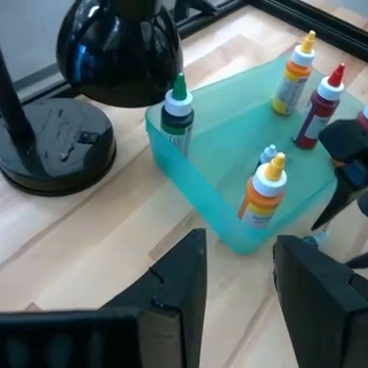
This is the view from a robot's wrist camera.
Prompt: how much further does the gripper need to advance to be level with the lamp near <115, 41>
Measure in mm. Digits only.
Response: 216

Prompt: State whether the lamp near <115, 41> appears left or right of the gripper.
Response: left

